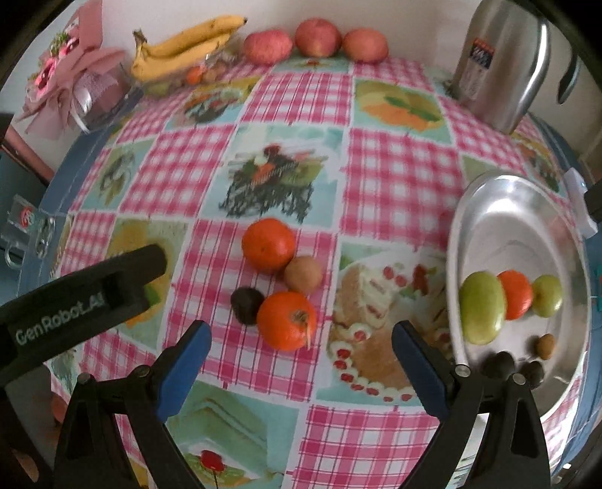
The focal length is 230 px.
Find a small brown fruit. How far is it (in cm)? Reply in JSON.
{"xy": [304, 274], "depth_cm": 14.3}
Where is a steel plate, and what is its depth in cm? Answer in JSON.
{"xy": [494, 245], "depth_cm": 15.4}
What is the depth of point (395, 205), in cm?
17.5
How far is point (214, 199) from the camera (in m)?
0.194
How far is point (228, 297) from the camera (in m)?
0.165
